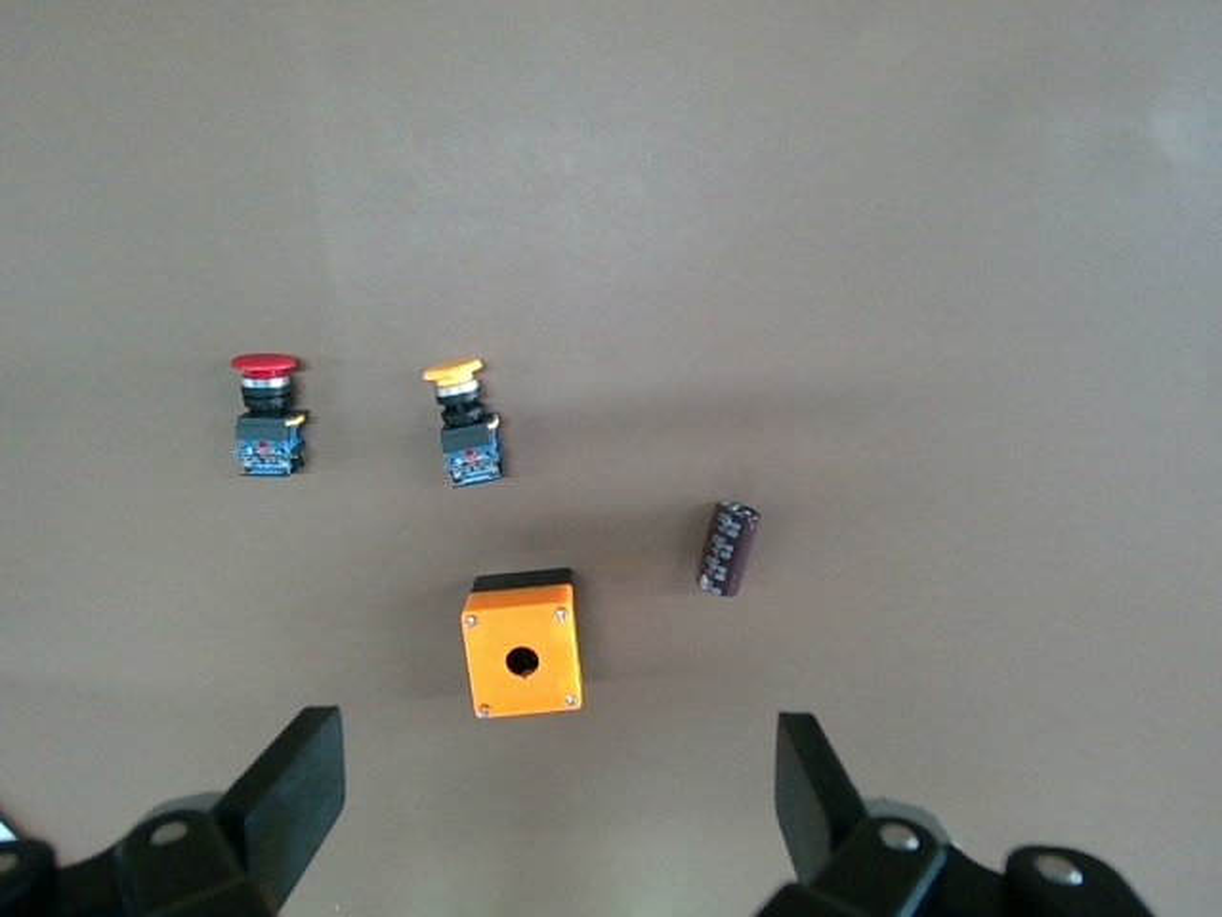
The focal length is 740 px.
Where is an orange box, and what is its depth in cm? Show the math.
Pixel: (520, 616)
Edges: (514, 574), (526, 713)
Size in the image = sqrt((526 - 514)^2 + (713 - 574)^2) = 140 px
Real size: about 9.5 cm
Distance = focal length * real size / size in the image = 740 * 9.5 / 140 = 50.2 cm
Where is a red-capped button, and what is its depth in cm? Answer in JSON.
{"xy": [252, 363], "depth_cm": 47.1}
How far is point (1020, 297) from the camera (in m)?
0.503
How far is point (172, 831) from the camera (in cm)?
10.7
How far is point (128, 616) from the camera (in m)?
0.533
